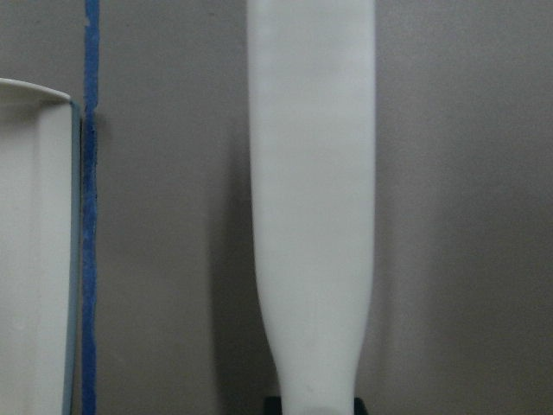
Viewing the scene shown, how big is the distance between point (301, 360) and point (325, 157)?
64 millimetres

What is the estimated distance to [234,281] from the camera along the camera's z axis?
0.853 feet

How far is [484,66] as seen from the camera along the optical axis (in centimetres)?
25.3

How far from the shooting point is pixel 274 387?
0.258 metres

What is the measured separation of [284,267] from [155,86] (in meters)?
0.188

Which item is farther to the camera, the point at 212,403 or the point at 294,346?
the point at 212,403

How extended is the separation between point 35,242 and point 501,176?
0.305 meters

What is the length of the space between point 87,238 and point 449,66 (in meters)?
0.260

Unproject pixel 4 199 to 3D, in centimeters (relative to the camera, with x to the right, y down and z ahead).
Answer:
(-18.2, -0.5, 26.5)

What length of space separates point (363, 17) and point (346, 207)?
2.34 inches

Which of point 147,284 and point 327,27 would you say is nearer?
point 327,27

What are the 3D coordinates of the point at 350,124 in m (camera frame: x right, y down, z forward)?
(0.023, -0.025, 0.124)

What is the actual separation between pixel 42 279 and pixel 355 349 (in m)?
0.226

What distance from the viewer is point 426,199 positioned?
0.835 feet

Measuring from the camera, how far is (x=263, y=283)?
130 mm

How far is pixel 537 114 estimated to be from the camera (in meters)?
0.251

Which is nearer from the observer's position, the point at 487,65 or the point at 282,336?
the point at 282,336

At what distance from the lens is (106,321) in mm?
264

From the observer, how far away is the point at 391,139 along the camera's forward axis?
25.5cm

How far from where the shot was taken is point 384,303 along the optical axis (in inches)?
10.04

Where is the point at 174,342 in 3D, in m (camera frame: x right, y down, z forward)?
(-0.067, 0.089, 0.262)
